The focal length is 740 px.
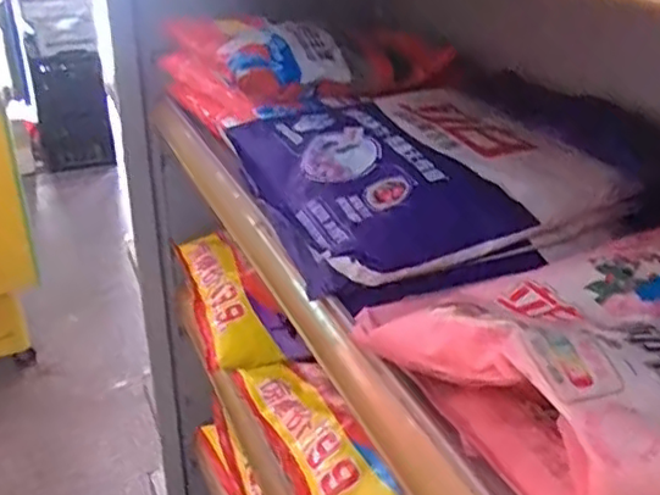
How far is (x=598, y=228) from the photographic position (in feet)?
1.906

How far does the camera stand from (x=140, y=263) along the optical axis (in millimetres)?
1339

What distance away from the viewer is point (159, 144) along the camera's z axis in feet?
3.441

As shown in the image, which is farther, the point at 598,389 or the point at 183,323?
the point at 183,323

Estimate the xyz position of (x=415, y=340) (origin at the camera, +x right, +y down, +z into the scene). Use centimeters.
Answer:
(4.9, 5.3, 42.0)

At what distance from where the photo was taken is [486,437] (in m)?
0.395

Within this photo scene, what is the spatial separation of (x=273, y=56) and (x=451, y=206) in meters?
0.334

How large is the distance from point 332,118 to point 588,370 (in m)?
0.372

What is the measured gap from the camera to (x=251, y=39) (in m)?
0.783

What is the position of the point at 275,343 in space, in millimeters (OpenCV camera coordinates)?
(-65, 114, 887)

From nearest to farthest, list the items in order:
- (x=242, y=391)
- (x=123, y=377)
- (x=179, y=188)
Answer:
(x=242, y=391) < (x=179, y=188) < (x=123, y=377)

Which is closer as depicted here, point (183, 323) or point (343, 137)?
point (343, 137)

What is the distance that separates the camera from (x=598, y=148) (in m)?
0.628

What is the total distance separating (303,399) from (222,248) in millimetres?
292

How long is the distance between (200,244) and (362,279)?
1.838 ft

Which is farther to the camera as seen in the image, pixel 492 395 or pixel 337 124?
pixel 337 124

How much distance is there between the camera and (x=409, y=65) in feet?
2.627

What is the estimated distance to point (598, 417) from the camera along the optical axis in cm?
31.2

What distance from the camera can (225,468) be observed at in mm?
1113

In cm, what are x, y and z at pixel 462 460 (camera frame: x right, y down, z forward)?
(7.1, 11.4, 39.7)

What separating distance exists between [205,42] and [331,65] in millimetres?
157

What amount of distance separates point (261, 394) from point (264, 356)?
0.091 meters

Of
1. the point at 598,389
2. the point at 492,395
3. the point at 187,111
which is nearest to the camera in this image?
the point at 598,389
